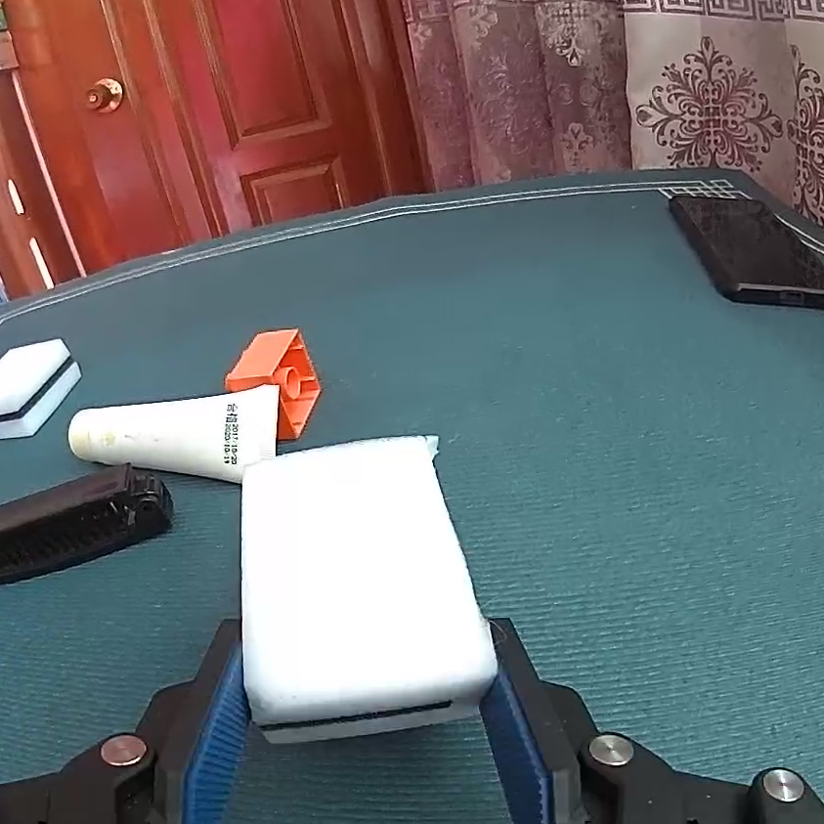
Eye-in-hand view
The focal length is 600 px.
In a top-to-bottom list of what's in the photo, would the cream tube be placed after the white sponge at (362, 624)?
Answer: No.
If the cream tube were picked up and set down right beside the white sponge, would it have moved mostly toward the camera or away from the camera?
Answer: Toward the camera.
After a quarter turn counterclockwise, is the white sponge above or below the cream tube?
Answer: Above.
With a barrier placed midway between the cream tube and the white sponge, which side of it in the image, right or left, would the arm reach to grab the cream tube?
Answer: Left.
